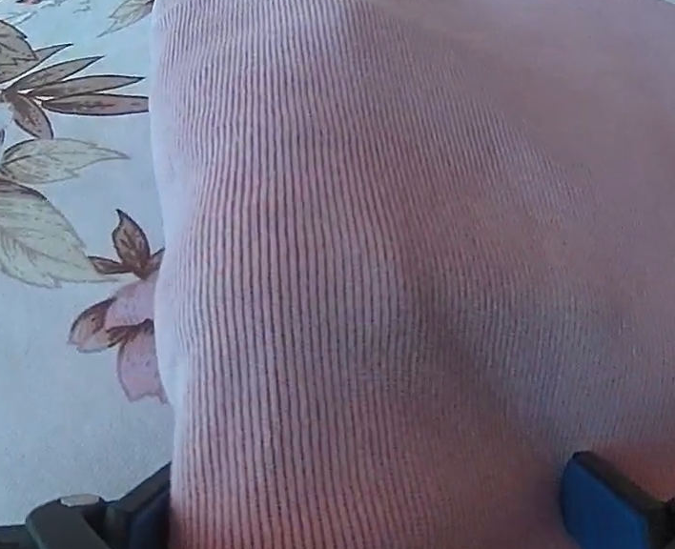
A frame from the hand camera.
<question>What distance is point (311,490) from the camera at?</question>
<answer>11.3cm</answer>
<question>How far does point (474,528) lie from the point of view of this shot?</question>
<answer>11.9cm</answer>
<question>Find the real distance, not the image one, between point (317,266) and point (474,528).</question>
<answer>5.6cm</answer>
